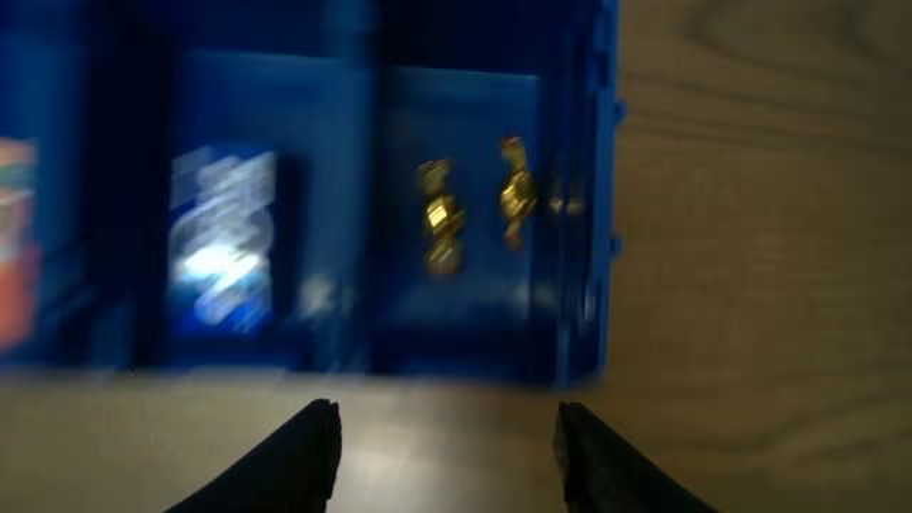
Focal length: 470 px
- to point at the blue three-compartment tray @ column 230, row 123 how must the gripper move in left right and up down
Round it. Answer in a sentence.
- That's 12 centimeters to the left and 2 centimeters up.
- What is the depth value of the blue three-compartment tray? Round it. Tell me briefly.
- 23 centimeters from the camera.
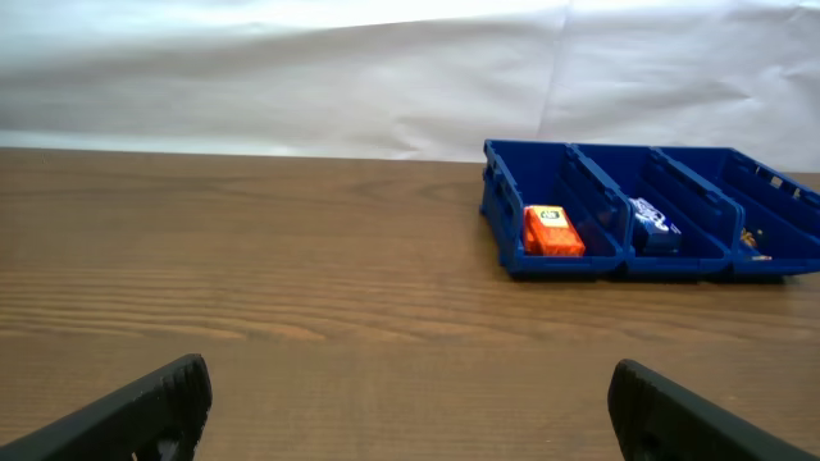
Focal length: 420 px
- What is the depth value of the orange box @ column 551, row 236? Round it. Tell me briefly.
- 37 centimeters from the camera.
